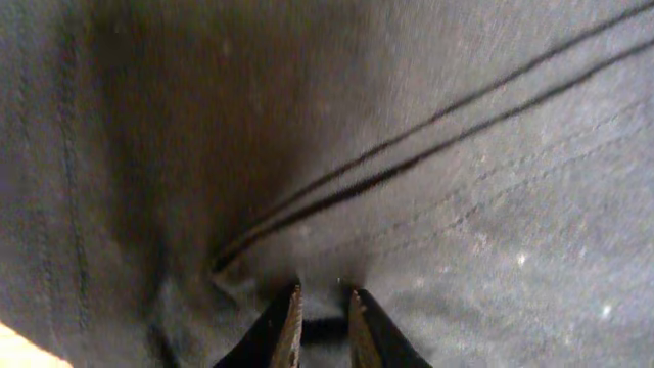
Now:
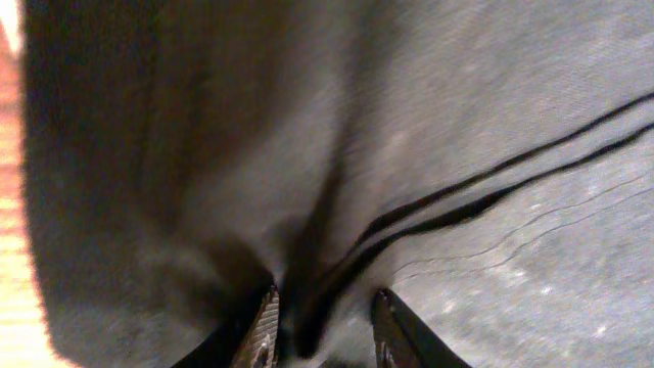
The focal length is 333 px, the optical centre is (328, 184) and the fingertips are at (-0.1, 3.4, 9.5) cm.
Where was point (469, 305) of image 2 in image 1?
[441, 281]
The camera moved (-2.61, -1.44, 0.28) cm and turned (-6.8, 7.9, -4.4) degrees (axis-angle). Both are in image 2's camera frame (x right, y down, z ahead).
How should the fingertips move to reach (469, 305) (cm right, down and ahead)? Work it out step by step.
Same point in image 1: (441, 281)
Lens distortion: small
Without the rotation = (441, 281) rotated by (6.8, -7.9, 4.4) degrees = (384, 243)
Disparity in x = 384 - 469 = -85 px
Pixels from centre = 384 - 328 = 56 px
Depth = (focal length * move right - pixels from centre * move ahead) / disparity = (333 * (-2.61) - 56 * 0.28) / (-85) = (-869.13 - 15.68) / (-85) = -884.81 / (-85) = 10.4 cm
Right of the camera = (x - centre x) * depth / focal length = (469 - 328) * 10.4 / 333 = 4.4 cm
Down from the camera = (y - centre y) * depth / focal length = (305 - 184) * 10.4 / 333 = 3.8 cm
From the fingertips = (right, down, depth) - fingertips = (4.4, 3.8, 10.4) - (-0.1, 3.4, 9.5) = (4.5, 0.4, 0.9) cm
Is that point where the fingertips would close? maybe
